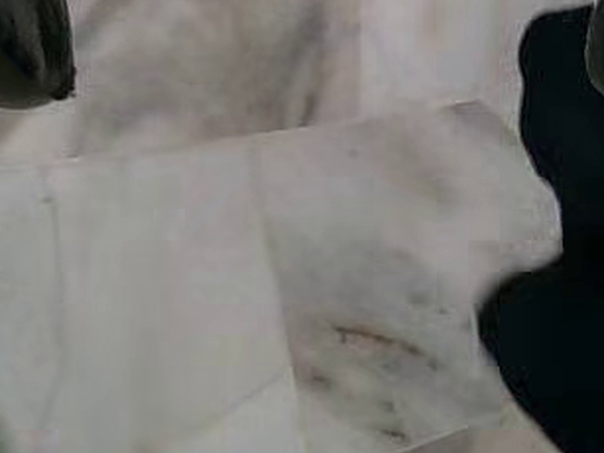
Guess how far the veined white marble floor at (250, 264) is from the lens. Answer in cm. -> Around 70.1 cm
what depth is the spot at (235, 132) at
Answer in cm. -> Around 66.3 cm
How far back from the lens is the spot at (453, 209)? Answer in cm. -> Around 69.6 cm
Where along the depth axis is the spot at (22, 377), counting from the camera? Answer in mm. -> Around 720 mm
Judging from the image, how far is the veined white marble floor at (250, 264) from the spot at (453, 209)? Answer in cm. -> Around 18.6 cm
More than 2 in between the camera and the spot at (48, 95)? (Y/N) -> Y
